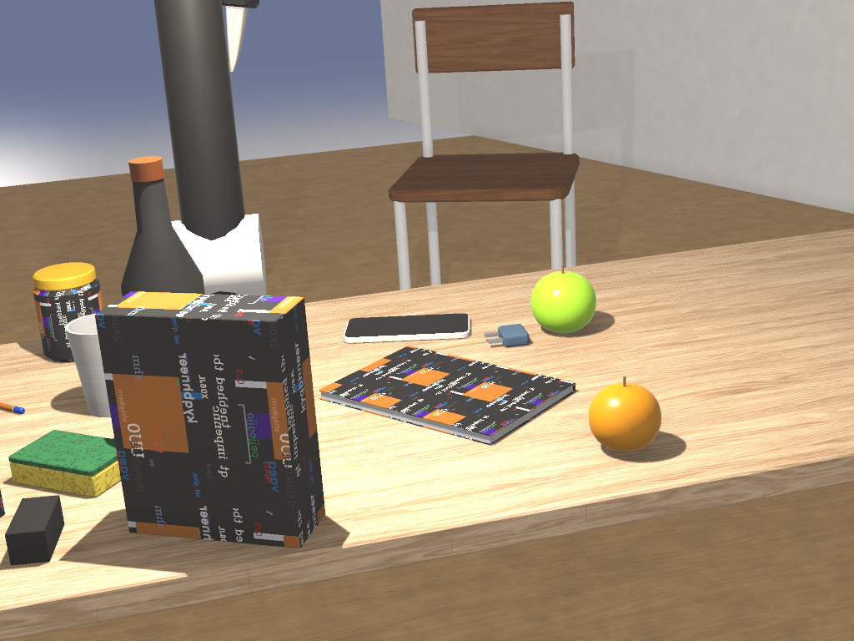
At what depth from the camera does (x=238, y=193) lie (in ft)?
4.460

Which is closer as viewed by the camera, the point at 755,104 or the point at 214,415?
the point at 214,415

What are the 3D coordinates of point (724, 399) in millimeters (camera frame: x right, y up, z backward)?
(309, -82, -1266)

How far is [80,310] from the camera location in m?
1.470

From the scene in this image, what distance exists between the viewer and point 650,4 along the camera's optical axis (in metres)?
4.795

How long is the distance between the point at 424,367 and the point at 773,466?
41.7 cm

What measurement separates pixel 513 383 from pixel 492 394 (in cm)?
3.6

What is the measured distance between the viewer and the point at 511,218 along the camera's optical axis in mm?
4443

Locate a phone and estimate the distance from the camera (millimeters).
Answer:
(407, 328), 1508 millimeters

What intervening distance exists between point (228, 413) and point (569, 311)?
55.8 centimetres

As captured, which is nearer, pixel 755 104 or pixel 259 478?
pixel 259 478

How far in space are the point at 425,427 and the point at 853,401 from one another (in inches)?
17.16

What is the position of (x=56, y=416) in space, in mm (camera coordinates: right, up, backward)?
(-405, -104, -1332)

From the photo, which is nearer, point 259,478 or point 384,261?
point 259,478

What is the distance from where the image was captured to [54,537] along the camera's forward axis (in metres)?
1.053

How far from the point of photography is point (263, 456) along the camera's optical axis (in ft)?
3.297

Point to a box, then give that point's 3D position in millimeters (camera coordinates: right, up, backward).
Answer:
[213,416], at (-176, -79, -1005)

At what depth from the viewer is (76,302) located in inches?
57.67

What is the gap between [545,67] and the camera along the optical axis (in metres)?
3.173
